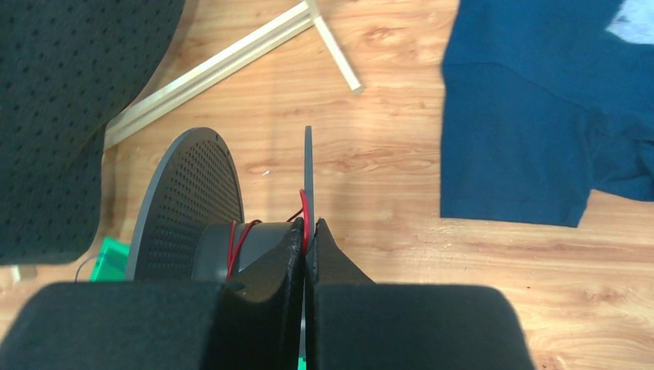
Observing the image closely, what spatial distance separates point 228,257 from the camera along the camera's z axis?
0.169 meters

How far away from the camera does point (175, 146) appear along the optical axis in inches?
6.04

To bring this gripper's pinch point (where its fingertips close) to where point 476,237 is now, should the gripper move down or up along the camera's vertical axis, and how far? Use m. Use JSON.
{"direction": "down", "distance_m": 0.048}

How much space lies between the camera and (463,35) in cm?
43.6

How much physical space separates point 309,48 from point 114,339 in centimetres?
50.9

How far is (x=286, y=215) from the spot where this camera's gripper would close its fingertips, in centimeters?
32.0

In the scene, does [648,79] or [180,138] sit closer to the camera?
[180,138]

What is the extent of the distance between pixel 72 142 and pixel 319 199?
0.323 meters

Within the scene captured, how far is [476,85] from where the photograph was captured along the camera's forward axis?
1.350 feet

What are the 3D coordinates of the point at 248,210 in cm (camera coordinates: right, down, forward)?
(-10.8, 4.0, 47.6)

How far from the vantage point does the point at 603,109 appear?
0.365 meters

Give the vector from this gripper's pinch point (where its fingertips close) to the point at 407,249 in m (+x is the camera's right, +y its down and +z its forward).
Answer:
(0.114, 0.066, 0.278)

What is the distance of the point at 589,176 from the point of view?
380 mm

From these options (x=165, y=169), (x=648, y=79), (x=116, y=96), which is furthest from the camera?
(x=116, y=96)

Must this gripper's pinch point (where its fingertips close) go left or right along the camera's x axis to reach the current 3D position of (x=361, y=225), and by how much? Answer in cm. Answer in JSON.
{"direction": "right", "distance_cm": 5.6}

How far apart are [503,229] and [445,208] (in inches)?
2.90

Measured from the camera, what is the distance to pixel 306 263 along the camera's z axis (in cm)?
9.4

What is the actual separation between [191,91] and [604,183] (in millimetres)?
561

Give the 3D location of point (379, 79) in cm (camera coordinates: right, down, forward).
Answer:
(7.8, -14.5, 46.5)

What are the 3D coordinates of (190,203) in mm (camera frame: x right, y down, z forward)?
(-66, 10, 165)

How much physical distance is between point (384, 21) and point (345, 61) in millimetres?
90

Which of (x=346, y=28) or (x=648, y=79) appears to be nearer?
(x=648, y=79)

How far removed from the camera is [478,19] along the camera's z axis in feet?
1.408

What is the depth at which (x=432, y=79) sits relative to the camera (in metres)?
0.451

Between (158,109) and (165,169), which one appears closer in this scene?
(165,169)

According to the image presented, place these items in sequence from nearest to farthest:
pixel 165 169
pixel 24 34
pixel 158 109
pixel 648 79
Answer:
pixel 165 169 < pixel 24 34 < pixel 648 79 < pixel 158 109

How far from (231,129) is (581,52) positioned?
0.465m
